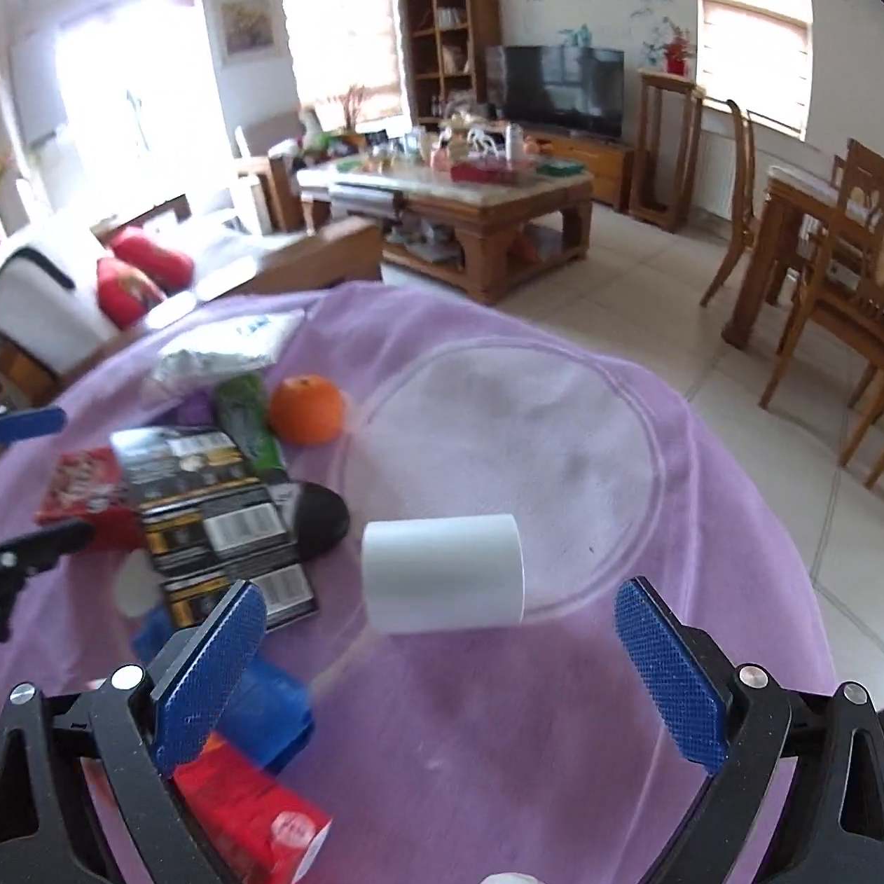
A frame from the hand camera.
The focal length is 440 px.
<question>is the white paper cup thinner than 0.026 m across
(Y/N)</question>
<answer>N</answer>
<question>Which is further off, the white paper cup or the black card package? Reply in plain English.</question>
<answer>That's the black card package.</answer>
<question>Estimate depth: the coffee table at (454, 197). Reply in plain English.</question>
<answer>Approximately 1.345 m.</answer>
